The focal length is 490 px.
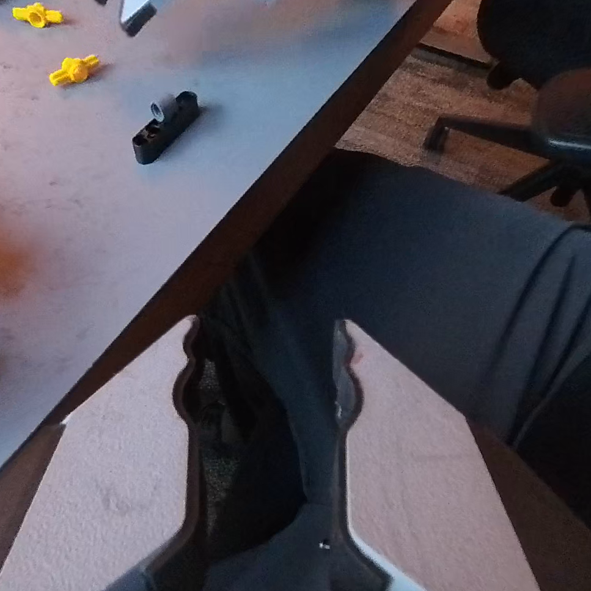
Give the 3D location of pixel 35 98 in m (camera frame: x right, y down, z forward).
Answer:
(-0.112, -0.081, 0.221)

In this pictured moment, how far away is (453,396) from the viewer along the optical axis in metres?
0.23

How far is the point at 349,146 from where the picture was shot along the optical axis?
131.1cm

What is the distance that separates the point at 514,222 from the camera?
12.00 inches

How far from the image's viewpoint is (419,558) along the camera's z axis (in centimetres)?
6.5

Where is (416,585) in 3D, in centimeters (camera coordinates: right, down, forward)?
(1.6, 3.9, 6.1)

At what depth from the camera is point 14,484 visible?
74mm

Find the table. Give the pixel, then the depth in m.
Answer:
(243,190), 0.192 m

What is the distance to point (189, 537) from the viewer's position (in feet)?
0.22

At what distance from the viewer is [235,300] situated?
1.014 ft

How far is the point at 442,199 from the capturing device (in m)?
0.32
